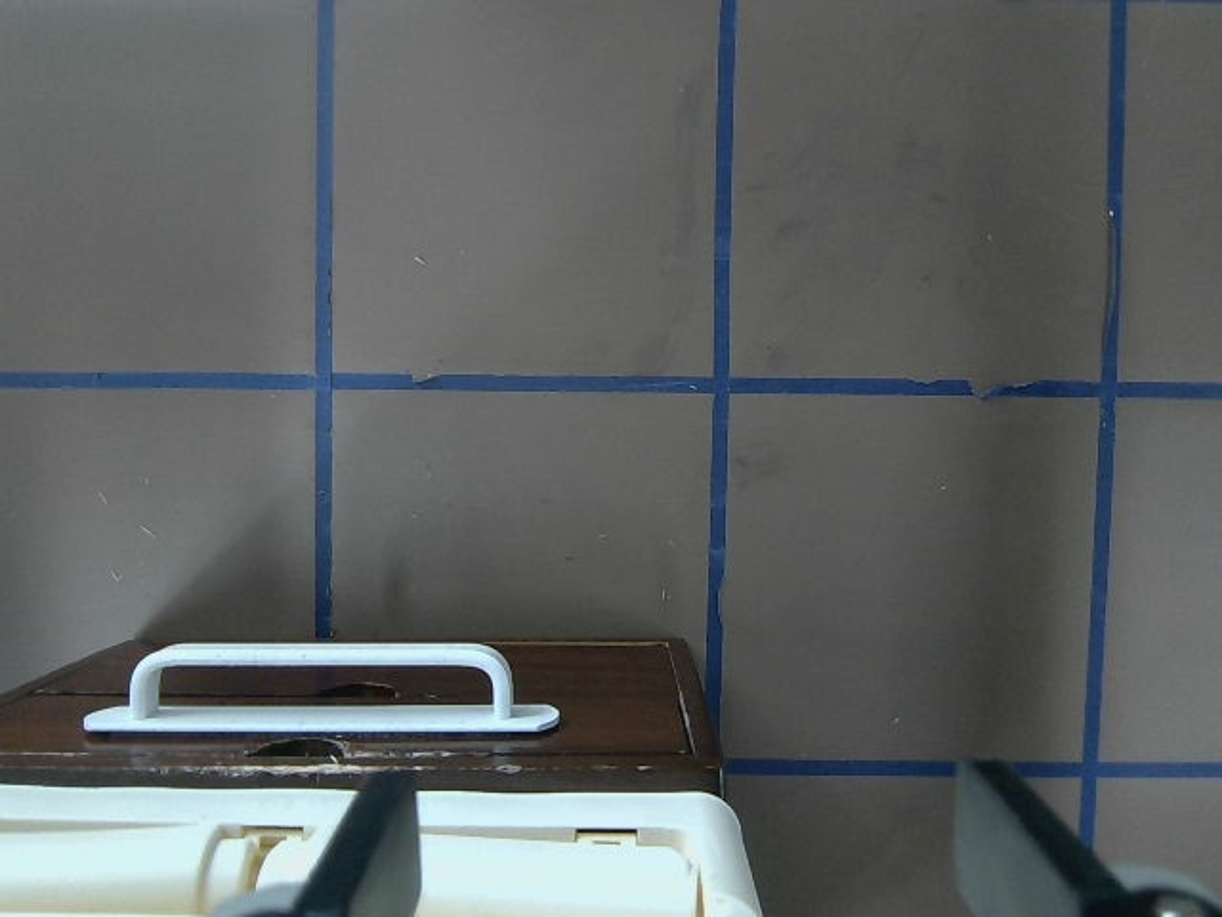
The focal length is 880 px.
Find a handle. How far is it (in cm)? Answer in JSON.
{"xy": [142, 715], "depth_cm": 38.2}
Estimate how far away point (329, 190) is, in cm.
53.6
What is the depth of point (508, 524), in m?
0.545
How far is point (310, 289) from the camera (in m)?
0.539
